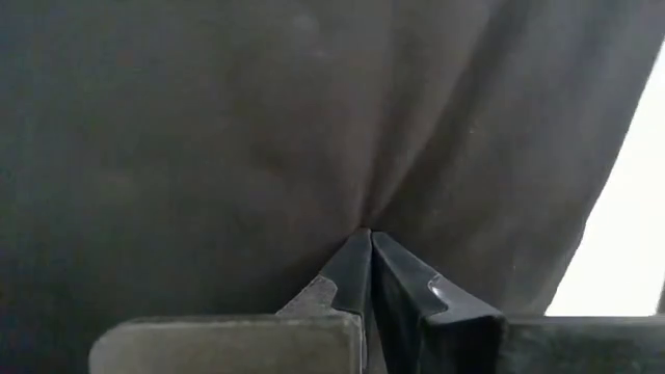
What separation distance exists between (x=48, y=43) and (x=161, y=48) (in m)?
0.024

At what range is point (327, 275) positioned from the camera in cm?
7.4

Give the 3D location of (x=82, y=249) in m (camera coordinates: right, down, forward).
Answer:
(-0.072, 0.017, 0.094)

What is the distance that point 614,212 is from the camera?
15.2 cm

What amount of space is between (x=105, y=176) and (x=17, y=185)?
0.020m

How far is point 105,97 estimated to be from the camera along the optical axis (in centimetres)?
8.8

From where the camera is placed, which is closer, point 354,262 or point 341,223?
point 354,262

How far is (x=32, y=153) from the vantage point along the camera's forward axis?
85 mm

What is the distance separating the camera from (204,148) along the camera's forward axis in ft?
0.322

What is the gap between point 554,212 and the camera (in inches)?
5.71

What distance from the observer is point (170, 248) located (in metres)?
0.101

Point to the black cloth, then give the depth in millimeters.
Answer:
(363,197), 118 millimeters

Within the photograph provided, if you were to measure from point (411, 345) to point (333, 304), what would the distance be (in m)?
0.017

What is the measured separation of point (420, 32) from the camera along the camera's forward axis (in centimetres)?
11.0

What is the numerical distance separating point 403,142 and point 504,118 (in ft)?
0.144

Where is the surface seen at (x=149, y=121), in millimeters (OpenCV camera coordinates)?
(-52, -19, 92)

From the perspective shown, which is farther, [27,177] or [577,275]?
[577,275]
